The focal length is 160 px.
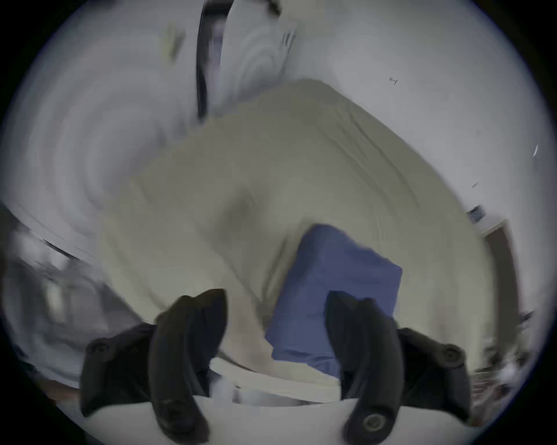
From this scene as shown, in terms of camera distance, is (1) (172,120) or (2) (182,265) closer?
(2) (182,265)

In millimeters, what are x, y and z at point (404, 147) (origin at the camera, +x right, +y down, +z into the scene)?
(671, -406, 648)

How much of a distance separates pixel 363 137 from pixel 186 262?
64.7 cm

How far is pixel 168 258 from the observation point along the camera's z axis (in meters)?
0.225

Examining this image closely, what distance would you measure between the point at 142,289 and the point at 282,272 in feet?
0.801

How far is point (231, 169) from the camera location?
308mm

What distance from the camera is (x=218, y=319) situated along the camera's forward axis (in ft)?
0.302

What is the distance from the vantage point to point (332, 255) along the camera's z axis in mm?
217

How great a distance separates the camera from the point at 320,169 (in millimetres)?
359

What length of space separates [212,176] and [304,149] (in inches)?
9.00

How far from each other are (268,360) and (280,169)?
0.354 m

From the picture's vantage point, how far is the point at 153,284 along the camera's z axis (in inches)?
8.14

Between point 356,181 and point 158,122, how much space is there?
1.867 feet

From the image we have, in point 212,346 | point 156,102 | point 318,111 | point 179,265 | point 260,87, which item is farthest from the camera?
point 260,87

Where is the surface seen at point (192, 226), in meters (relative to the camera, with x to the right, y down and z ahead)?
(-0.144, 0.005, 0.251)

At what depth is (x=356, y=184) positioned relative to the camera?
0.369 meters

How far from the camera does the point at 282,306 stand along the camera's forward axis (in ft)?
0.641

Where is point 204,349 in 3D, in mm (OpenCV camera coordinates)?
(-41, 70, 67)

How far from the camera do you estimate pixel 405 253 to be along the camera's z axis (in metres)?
0.321

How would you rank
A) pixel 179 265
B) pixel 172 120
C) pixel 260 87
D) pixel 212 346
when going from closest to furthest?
pixel 212 346 → pixel 179 265 → pixel 172 120 → pixel 260 87

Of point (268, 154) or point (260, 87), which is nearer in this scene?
point (268, 154)

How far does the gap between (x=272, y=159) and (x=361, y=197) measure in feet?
0.734

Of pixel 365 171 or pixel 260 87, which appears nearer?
pixel 365 171
